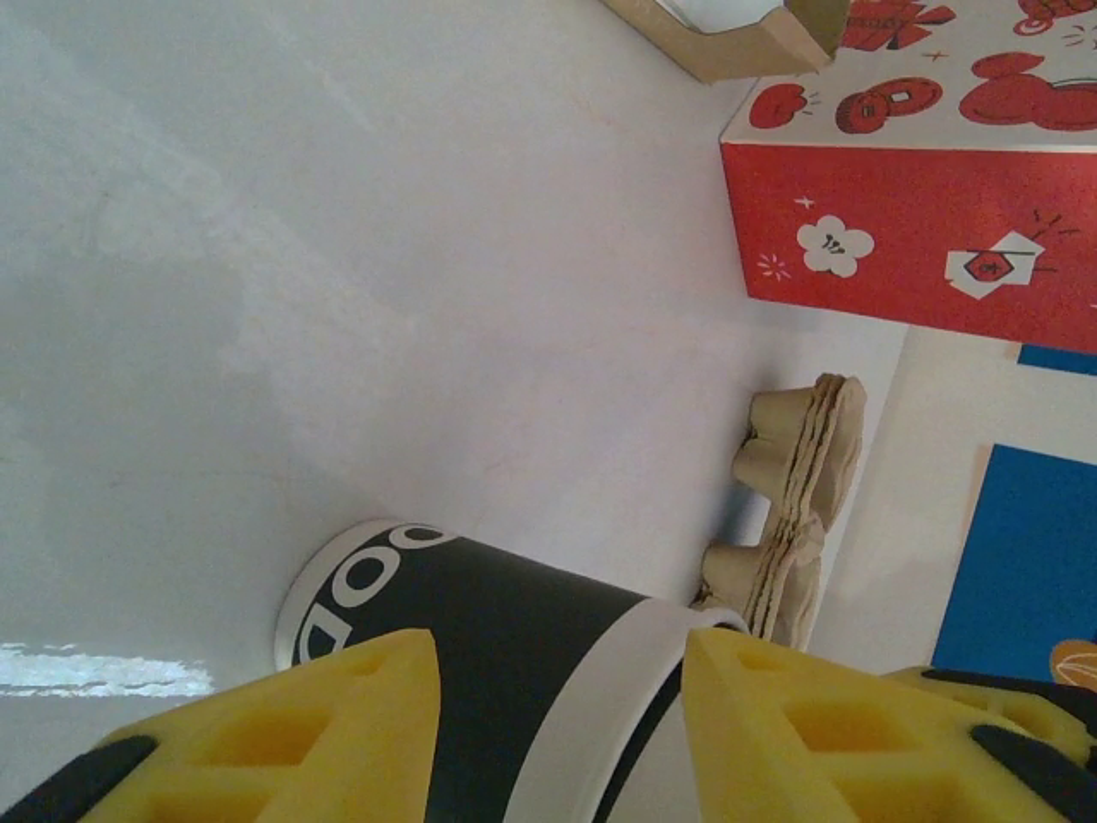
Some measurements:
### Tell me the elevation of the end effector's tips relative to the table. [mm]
108 mm

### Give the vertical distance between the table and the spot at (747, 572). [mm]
35 mm

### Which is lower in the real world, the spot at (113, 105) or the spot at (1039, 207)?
the spot at (113, 105)

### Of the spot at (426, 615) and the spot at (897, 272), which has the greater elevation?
the spot at (897, 272)

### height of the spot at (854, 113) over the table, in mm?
57 mm

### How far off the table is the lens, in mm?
152 mm

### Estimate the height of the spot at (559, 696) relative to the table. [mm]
94 mm

